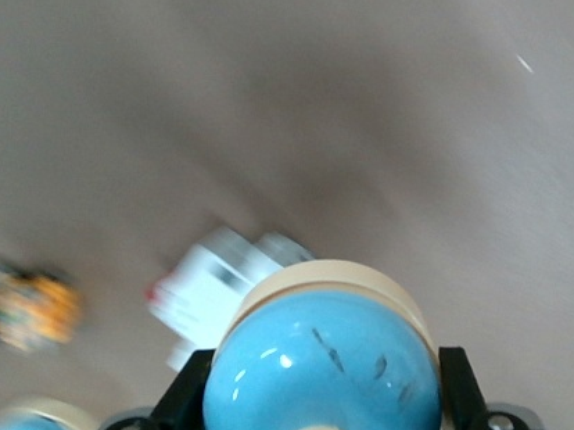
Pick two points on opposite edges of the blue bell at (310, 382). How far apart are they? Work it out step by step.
Physical size ≈ 5.4 cm
Edge pixels: (207, 382), (438, 382)
Size in the image = 438 - 207 = 231 px
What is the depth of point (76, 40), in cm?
27.5
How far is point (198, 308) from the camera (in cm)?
25.4
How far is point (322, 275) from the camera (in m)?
0.138
